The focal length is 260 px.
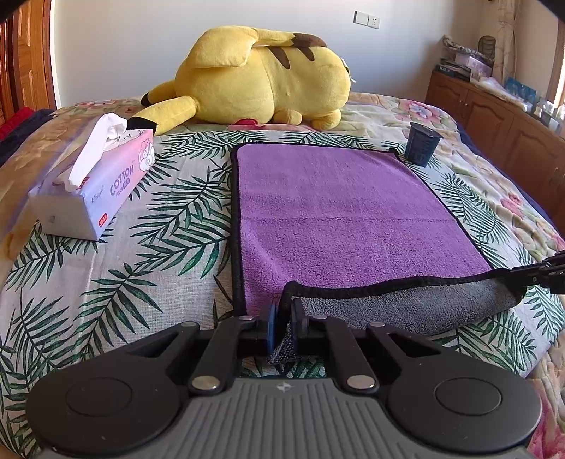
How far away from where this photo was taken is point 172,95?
0.490m

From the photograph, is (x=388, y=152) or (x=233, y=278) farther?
(x=388, y=152)

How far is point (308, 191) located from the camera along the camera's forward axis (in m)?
0.278

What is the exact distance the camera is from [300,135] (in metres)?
0.410

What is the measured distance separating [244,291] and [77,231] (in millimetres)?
168

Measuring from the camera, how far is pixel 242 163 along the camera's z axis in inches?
12.10

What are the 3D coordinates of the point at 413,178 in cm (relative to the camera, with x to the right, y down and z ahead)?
(19.0, -9.9, 35.0)

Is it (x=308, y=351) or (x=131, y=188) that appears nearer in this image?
(x=308, y=351)

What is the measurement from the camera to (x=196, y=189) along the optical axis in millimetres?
266

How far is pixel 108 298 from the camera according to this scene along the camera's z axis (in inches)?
6.18

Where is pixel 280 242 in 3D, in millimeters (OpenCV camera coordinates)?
(-5, -2, 216)

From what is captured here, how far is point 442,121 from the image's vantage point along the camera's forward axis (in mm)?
742

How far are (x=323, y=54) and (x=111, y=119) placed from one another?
1.427ft

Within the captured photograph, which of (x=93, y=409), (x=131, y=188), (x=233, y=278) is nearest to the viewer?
(x=93, y=409)

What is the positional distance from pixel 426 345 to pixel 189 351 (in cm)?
7.8

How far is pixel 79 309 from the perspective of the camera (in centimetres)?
14.5

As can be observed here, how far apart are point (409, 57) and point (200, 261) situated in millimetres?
1790

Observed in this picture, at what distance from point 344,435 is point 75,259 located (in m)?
0.238

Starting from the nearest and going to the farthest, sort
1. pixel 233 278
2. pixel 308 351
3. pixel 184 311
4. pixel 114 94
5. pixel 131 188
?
pixel 308 351
pixel 184 311
pixel 233 278
pixel 131 188
pixel 114 94

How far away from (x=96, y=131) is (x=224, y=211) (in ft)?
0.501

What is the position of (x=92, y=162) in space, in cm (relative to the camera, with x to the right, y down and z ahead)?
(-17.1, -7.2, 17.7)

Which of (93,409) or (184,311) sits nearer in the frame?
(93,409)

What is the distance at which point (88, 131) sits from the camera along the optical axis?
1.280ft
